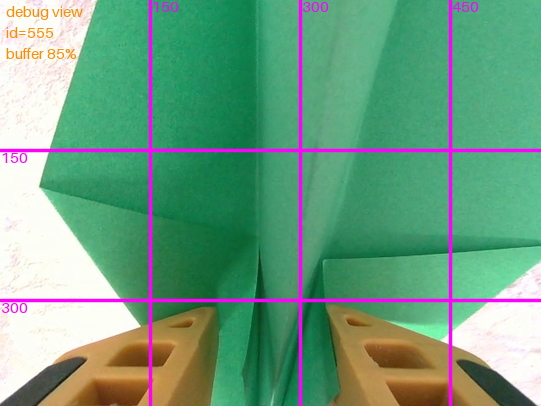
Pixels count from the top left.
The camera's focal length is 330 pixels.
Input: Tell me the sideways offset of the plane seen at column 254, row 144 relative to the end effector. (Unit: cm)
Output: 0.5 cm to the left.
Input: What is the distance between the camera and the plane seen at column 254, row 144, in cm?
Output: 9.3 cm.
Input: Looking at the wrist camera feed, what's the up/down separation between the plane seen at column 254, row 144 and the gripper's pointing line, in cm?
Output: 4.5 cm up.
